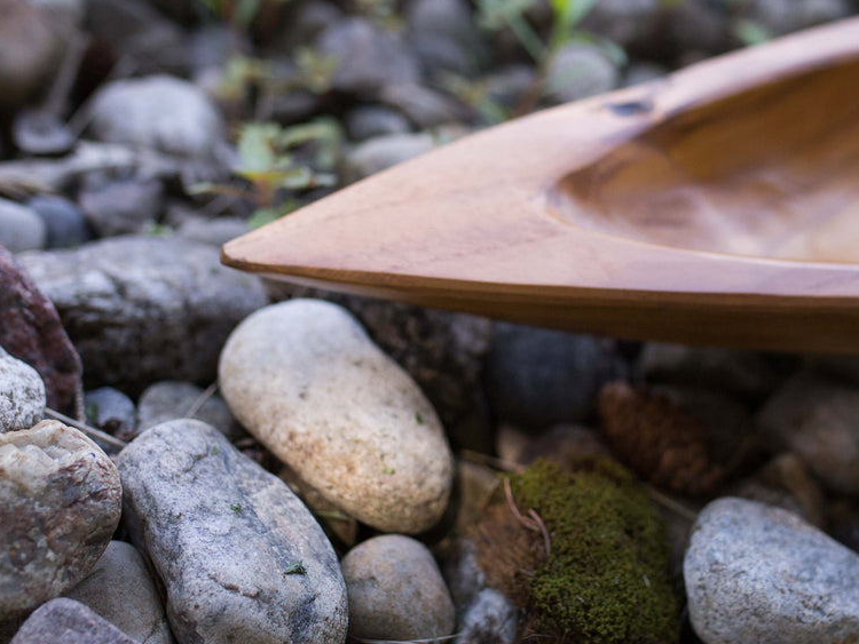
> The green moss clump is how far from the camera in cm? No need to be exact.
40 cm
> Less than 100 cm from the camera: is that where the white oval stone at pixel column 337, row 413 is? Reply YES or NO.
YES
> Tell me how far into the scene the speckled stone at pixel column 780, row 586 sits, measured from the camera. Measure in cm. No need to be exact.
38 cm
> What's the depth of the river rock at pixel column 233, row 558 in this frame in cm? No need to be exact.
36 cm
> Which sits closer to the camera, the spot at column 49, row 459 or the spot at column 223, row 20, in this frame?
the spot at column 49, row 459
